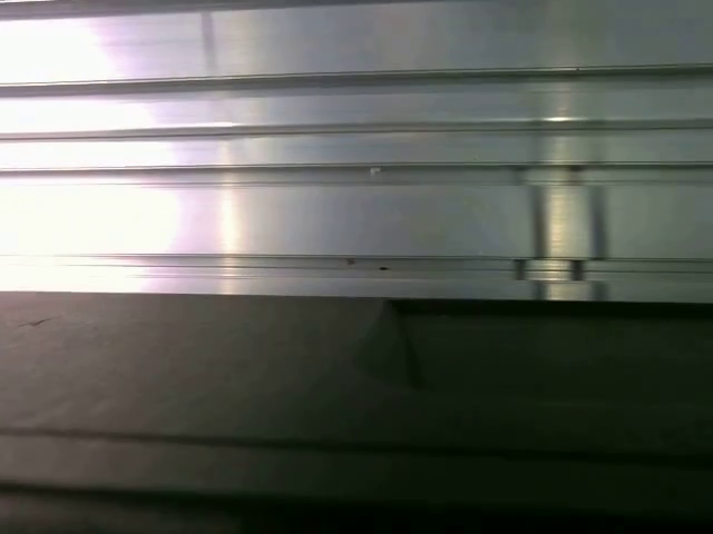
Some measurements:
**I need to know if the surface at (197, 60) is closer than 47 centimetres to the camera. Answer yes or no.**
Yes

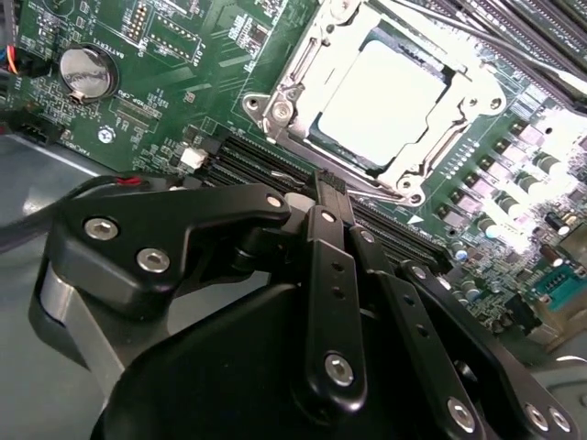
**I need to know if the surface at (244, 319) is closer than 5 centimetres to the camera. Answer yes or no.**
No

